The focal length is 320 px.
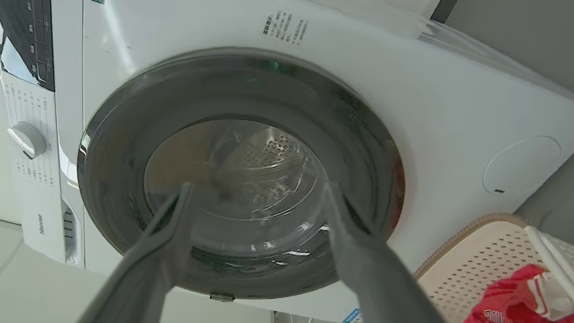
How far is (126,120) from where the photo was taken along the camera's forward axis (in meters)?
0.394

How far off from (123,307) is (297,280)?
58.4 cm

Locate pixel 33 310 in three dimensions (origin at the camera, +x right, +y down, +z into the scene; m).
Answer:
(-0.908, 0.537, 1.044)

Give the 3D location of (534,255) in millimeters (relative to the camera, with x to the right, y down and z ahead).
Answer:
(381, 145, 524)

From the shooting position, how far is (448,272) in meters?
0.569

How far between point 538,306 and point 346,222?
471 mm

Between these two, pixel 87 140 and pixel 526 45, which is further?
pixel 526 45

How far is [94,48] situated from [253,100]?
20.7 cm

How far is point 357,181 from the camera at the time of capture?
18.70 inches

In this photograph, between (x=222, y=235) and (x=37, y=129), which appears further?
(x=222, y=235)

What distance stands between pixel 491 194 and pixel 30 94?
715 millimetres

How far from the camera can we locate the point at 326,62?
15.92 inches

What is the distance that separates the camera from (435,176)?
1.703 feet

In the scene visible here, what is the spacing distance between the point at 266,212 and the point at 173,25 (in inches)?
14.49

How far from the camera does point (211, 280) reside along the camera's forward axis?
2.025 feet

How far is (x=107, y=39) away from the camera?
37.6 cm

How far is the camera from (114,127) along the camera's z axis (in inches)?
15.64

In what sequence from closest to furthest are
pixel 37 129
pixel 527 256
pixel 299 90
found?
pixel 299 90, pixel 37 129, pixel 527 256

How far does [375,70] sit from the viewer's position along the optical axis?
415 mm

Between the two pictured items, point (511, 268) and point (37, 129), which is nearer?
point (37, 129)

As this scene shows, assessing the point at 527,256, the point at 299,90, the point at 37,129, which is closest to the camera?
the point at 299,90

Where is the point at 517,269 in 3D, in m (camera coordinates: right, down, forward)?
(0.371, 0.175, 0.548)

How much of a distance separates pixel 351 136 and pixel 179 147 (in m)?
0.257
